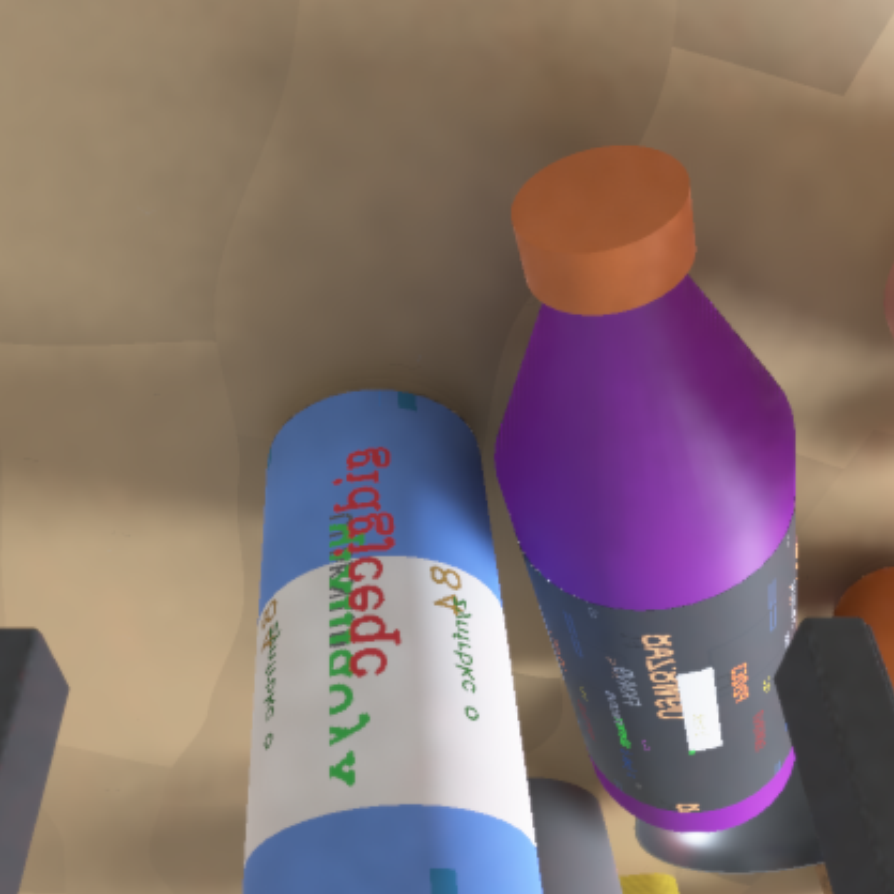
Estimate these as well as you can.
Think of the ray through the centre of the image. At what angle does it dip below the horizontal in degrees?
roughly 44°
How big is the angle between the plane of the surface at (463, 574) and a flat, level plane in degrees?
roughly 90°
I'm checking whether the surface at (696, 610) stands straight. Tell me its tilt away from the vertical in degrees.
roughly 84°
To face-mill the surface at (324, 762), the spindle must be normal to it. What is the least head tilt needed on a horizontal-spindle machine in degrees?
roughly 0°
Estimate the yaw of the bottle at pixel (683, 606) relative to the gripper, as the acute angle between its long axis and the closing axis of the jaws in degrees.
roughly 75°
